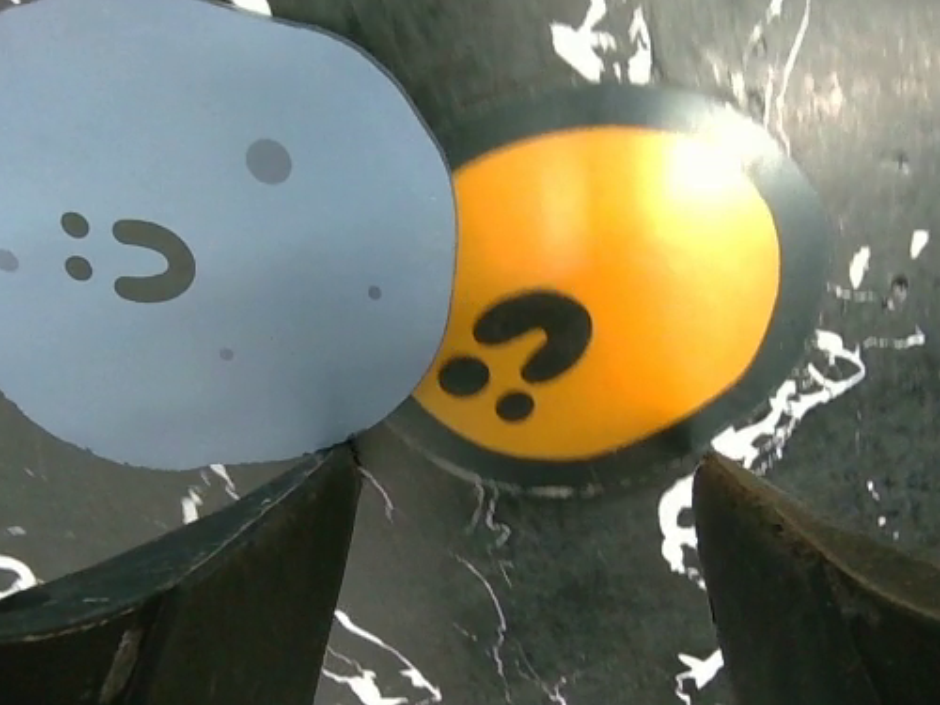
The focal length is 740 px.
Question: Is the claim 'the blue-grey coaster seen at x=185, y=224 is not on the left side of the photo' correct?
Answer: no

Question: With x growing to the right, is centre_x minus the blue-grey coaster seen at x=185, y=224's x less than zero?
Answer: no

